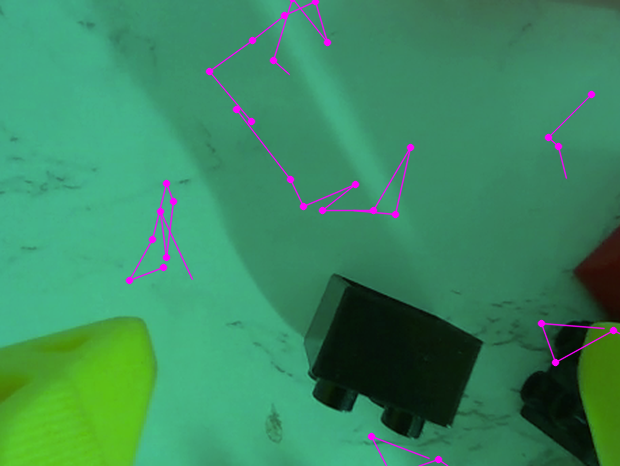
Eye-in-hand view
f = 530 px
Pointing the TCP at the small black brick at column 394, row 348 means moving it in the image down.
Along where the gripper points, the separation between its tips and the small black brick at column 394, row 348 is 1cm.
